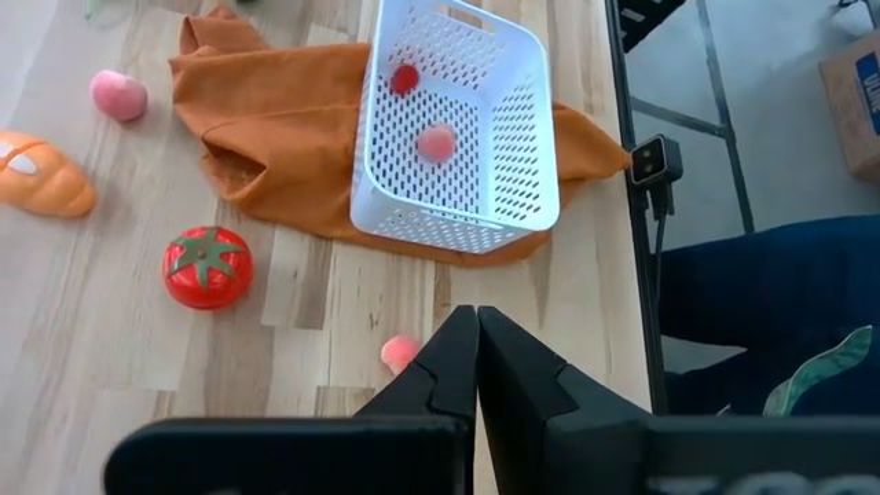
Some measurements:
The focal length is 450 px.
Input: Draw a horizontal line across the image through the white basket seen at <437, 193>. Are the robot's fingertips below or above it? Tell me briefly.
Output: In the image, the robot's fingertips are below the white basket seen at <437, 193>.
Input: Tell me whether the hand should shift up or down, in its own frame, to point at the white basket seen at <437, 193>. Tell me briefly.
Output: It's down.
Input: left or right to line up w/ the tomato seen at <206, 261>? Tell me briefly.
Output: Easy: left.
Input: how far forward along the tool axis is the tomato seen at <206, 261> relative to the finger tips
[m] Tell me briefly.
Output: About 0.159 m.
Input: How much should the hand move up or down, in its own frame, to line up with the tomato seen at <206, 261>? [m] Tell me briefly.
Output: Shift 0.044 m down.
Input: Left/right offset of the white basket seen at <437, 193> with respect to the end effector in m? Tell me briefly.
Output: Estimate: 0.016 m to the left.
